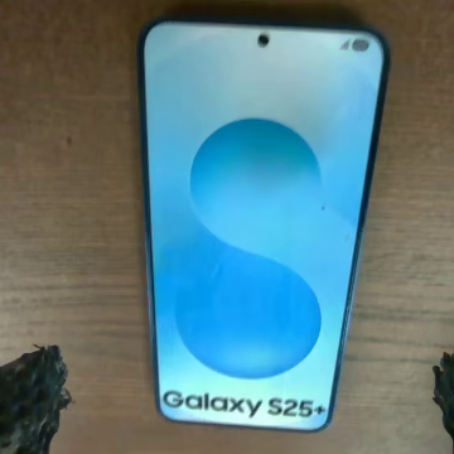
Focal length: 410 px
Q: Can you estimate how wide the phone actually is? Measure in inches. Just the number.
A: 2.9
